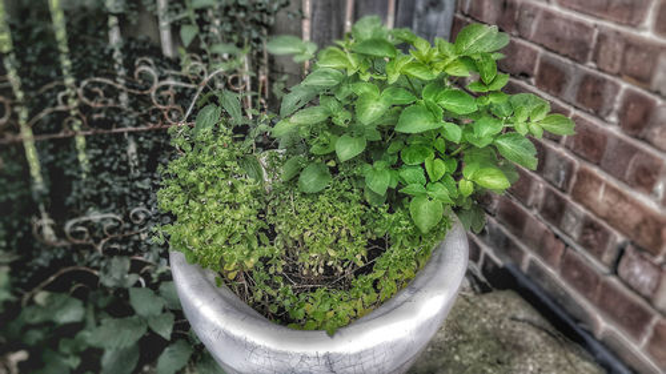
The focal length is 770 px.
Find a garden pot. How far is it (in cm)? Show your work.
Position in the image: (317, 348)
Edges: (195, 332), (448, 310)
Apparent span = √((448 - 195)² + (332 - 310)²) = 254 px
Actual span ≈ 36.0 cm
Distance = focal length × actual span / apparent span = 770 × 36.0 / 254 = 109.1 cm
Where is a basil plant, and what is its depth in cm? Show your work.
Position in the image: (412, 120)
Edges: (281, 104), (572, 133)
Apparent span = √((572 - 281)² + (133 - 104)²) = 292 px
Actual span ≈ 44.2 cm
Distance = focal length × actual span / apparent span = 770 × 44.2 / 292 = 116.6 cm
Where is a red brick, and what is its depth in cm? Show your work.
Position in the image: (564, 35)
Edges: (537, 21), (592, 47)
Apparent span = √((592 - 537)² + (47 - 21)²) = 61 px
Actual span ≈ 10.5 cm
Distance = focal length × actual span / apparent span = 770 × 10.5 / 61 = 132.5 cm
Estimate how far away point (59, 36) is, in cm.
169.3
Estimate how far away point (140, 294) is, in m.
1.49
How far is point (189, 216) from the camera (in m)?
1.14
